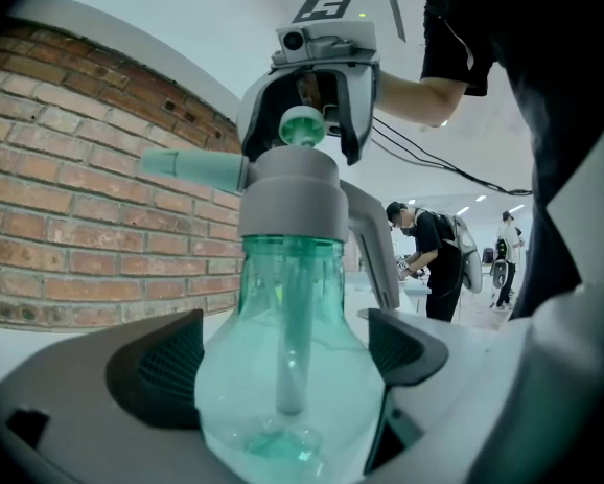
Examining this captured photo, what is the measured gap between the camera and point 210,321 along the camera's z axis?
39.3cm

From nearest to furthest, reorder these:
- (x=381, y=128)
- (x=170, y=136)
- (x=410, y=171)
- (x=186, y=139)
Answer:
(x=170, y=136)
(x=186, y=139)
(x=381, y=128)
(x=410, y=171)

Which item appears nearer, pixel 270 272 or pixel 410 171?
pixel 270 272

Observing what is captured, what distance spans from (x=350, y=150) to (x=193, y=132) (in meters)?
0.55

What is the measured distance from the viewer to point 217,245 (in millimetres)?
470

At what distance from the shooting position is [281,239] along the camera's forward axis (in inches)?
3.38

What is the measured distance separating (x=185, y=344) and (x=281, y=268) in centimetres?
7.4

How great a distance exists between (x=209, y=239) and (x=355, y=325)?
512 millimetres

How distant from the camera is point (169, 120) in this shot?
0.949ft

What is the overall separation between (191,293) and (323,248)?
18.18 inches

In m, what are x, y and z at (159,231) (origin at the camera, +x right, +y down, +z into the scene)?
(-0.357, -0.023, 0.308)

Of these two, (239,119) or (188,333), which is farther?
(239,119)

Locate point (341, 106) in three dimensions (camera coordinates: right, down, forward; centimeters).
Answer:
(2.7, -8.7, 8.1)

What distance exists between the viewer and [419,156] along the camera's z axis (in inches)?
82.36

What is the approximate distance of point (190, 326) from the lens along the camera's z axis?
0.08 m

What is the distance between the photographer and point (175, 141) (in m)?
0.32

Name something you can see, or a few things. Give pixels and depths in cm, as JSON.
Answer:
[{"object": "bottle", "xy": [293, 280], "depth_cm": 8.3}]

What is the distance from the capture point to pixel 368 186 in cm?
284.0
